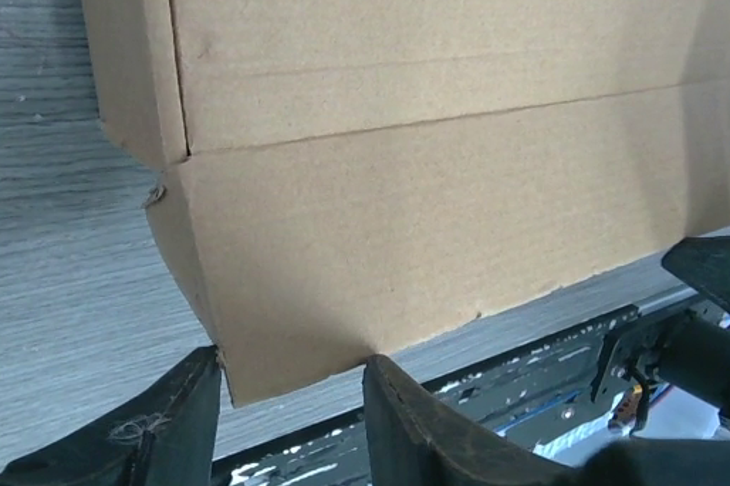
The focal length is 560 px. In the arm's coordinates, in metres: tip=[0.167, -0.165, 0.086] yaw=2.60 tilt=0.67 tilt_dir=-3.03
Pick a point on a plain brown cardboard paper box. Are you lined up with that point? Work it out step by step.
Plain brown cardboard paper box: at (409, 139)
Going straight down, the gripper lands at: (286, 354)
Error right in the picture ≈ 0.037 m
Error up in the picture ≈ 0.053 m
Picture right, in the arm's axes = (cos(yaw), sin(yaw)) = (cos(2.60), sin(2.60)) = (-0.857, 0.516)
Picture up, in the arm's axes = (-sin(yaw), cos(yaw)) = (-0.516, -0.857)
Move = error right × picture right + error up × picture up = 0.037 × (-0.857, 0.516) + 0.053 × (-0.516, -0.857) = (-0.059, -0.026) m
New position = tip + move = (0.167, -0.165) + (-0.059, -0.026) = (0.108, -0.191) m
Distance to move = √((-0.059)² + (-0.026)²) = 0.064 m
Lined up (within 0.02 m)? 0.064 ≥ 0.02, so no
